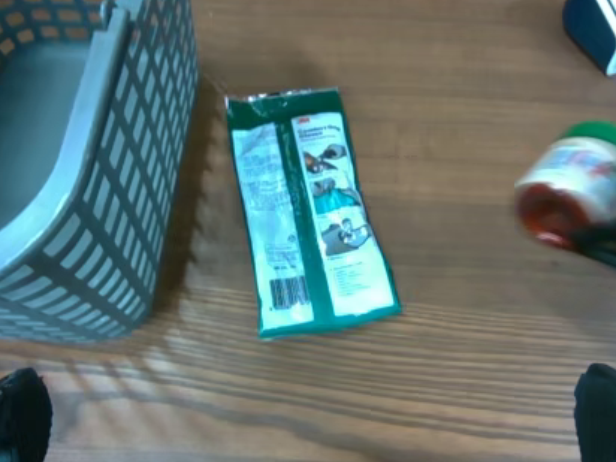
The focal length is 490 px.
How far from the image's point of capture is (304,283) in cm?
47.7

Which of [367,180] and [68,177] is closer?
[68,177]

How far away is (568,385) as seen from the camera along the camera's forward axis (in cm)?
44.9

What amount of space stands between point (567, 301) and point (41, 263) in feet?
1.53

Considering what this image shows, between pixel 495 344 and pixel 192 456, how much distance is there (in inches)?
11.75

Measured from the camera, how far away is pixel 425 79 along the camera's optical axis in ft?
2.01

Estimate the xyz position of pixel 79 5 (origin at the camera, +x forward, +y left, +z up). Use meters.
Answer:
(0.557, 0.261, 0.259)

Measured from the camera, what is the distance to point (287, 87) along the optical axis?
605mm

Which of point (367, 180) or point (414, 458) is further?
point (367, 180)

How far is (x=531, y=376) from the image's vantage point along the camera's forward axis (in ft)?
1.49

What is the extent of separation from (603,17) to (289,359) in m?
0.55

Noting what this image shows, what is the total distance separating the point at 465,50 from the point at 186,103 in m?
0.38

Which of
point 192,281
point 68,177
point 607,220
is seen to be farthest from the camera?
point 192,281

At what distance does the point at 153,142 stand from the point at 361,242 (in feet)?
0.72

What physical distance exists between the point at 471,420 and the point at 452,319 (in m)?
0.09

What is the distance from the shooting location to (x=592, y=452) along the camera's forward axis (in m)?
0.08

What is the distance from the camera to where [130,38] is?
0.27m

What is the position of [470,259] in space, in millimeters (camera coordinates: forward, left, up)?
(505, -171, -30)

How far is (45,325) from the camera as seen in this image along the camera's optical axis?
33.4 centimetres

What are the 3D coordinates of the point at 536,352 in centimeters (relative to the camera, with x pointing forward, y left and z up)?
(46.3, -22.1, -11.7)

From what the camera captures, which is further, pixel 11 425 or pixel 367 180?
pixel 367 180

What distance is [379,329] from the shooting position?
47.3cm

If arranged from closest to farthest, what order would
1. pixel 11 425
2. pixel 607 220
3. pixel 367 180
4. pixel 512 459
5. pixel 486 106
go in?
pixel 11 425 < pixel 607 220 < pixel 512 459 < pixel 367 180 < pixel 486 106
